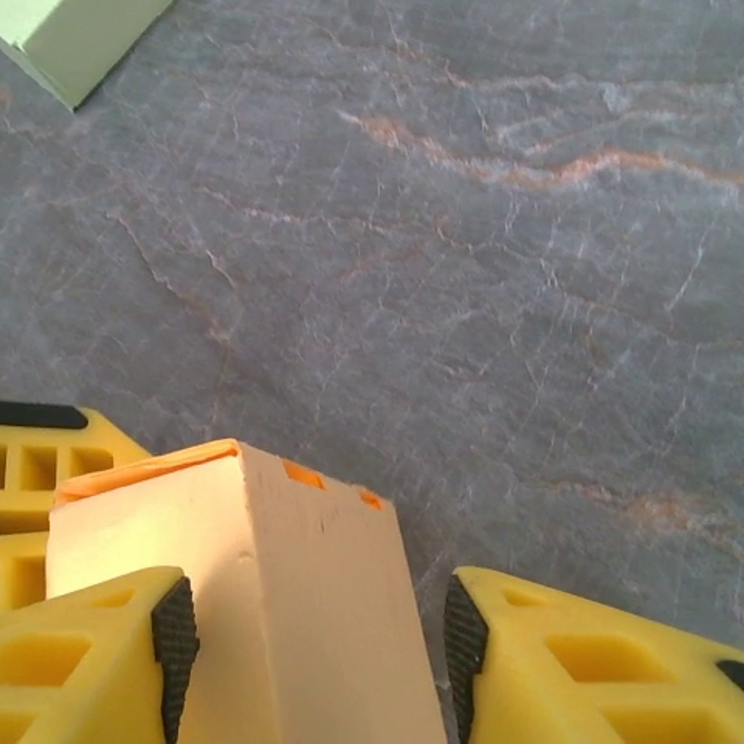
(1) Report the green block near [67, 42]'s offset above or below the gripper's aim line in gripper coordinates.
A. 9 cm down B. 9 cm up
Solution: B
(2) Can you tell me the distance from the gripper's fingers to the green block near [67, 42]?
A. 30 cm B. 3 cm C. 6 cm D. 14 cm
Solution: A
